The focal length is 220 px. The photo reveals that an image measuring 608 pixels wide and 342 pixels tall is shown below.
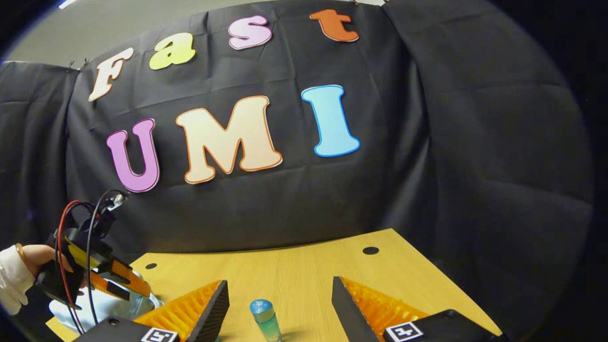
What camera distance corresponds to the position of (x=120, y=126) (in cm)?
67.5

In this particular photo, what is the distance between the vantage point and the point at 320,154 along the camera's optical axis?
0.760 m

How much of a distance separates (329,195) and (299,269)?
1.036ft

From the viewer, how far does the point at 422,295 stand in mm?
355

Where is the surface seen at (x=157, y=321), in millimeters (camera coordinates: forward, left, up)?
(63, 74, -87)

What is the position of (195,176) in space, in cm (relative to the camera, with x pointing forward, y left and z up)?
(71.6, 40.2, -1.6)

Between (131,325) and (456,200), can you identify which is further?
(456,200)

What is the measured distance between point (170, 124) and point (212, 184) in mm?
333

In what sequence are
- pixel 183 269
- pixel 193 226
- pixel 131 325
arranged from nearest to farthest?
1. pixel 131 325
2. pixel 183 269
3. pixel 193 226

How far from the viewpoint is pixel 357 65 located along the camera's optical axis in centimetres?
78.0

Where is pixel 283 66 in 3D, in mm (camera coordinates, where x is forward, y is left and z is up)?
(759, 66, 478)

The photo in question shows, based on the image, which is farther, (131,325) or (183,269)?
(183,269)

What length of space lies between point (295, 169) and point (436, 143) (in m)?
0.615

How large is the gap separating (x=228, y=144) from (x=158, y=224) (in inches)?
19.86

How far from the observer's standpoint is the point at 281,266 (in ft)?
2.069

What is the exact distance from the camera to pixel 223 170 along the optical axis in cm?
73.0

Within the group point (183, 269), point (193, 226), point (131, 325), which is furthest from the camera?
point (193, 226)

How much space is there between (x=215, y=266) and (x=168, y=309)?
27.28 inches

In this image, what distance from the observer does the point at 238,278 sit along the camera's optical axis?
57.4 centimetres

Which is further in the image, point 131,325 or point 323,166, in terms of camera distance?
point 323,166

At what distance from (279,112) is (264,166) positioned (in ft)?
0.762

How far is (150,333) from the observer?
4.6cm

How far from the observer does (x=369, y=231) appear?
806 mm
